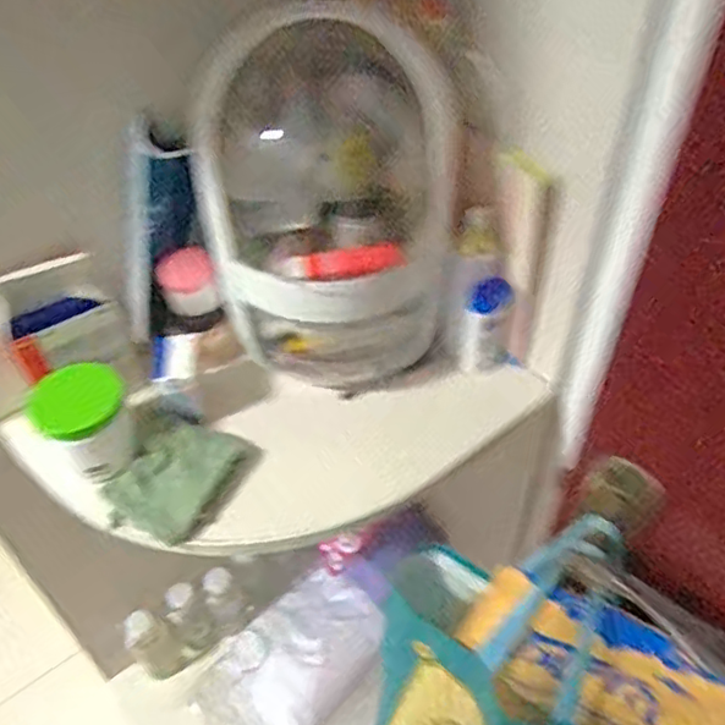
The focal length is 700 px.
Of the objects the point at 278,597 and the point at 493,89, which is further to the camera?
the point at 278,597

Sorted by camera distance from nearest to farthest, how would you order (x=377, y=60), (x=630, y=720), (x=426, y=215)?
(x=630, y=720) < (x=377, y=60) < (x=426, y=215)

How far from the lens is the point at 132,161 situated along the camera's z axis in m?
0.669

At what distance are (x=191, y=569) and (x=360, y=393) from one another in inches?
20.69

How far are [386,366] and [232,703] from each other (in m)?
0.730

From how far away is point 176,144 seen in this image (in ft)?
2.227

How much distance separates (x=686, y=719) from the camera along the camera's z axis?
55.0 cm

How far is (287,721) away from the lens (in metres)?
1.158

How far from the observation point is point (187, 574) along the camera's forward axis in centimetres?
114.1

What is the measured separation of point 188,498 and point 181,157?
0.335m

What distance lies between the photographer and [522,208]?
2.217 feet

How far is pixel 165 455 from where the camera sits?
2.396ft

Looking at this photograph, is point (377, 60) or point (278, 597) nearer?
point (377, 60)

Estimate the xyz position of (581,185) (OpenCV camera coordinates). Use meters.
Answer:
(0.210, -0.170, 0.662)

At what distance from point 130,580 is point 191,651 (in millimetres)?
202

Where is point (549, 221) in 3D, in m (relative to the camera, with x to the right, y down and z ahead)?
(0.183, -0.138, 0.676)

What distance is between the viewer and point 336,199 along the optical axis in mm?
687

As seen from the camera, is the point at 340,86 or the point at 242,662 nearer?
the point at 340,86

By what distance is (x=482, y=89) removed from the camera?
0.658 m

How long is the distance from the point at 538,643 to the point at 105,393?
456 mm

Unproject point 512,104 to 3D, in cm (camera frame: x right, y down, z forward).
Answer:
(14.4, -24.8, 66.0)

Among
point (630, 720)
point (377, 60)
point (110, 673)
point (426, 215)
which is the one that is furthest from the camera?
point (110, 673)

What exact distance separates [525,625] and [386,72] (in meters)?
0.492
